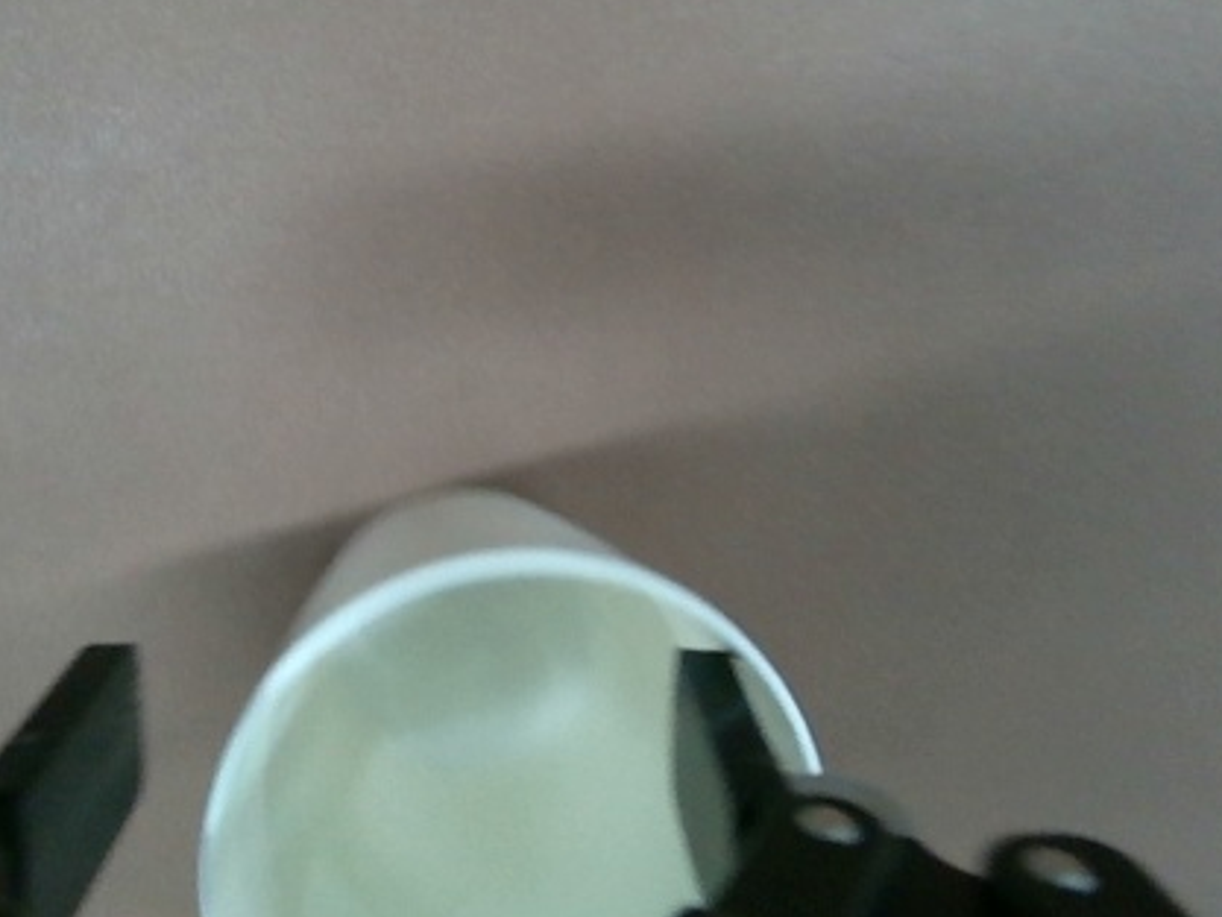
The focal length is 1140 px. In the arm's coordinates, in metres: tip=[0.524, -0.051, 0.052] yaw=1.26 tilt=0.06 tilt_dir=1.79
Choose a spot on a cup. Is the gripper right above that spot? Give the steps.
Cup: at (443, 812)
Where the gripper would land: (407, 617)
Error right in the image ≈ 0.006 m
Error up in the image ≈ -0.028 m
Image right, in the arm's axes = (cos(yaw), sin(yaw)) = (cos(1.26), sin(1.26)) = (0.306, 0.952)
Image up, in the arm's axes = (-sin(yaw), cos(yaw)) = (-0.952, 0.306)
Move = error right × image right + error up × image up = 0.006 × (0.306, 0.952) + (-0.028) × (-0.952, 0.306) = (0.028, -0.003) m
Target = tip + move = (0.524, -0.051) + (0.028, -0.003) = (0.552, -0.054) m
Length of the move = √(0.028² + (-0.003)²) = 0.028 m
Lined up (within 0.02 m)? 0.028 ≥ 0.02, so no
